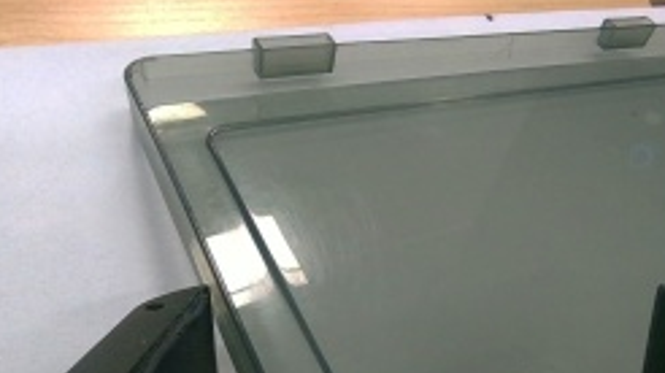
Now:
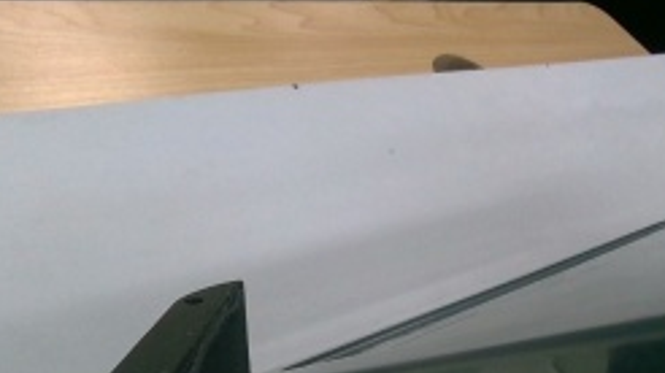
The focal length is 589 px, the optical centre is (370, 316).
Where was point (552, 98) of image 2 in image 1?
out of view
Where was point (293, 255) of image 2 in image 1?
[506, 279]
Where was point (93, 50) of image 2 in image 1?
out of view
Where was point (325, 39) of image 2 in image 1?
out of view
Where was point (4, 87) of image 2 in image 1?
[87, 14]
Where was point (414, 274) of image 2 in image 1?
out of view
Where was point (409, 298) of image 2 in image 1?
out of view
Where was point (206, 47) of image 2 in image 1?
out of view
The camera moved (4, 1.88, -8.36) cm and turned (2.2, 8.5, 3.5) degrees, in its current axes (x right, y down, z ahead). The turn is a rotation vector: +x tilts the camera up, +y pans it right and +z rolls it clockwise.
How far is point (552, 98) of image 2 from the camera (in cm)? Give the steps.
Same point in image 1: out of view, so can't triangulate
Depth by eye: about 36.8 cm
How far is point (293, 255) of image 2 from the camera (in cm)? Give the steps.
Same point in image 1: (506, 279)
Lens distortion: small
Without the rotation = (506, 279) rotated by (-2.2, -8.5, -3.5) degrees = (415, 297)
Shift in x = 415 - 293 = 122 px
Pixels from centre = 415 - 370 = 45 px
Depth = (focal length * move right - pixels from centre * move ahead) / shift = (589 * 4 - 45 * (-8.36)) / 122 = (2356 - (-376.2)) / 122 = 2732.2 / 122 = 22.4 cm
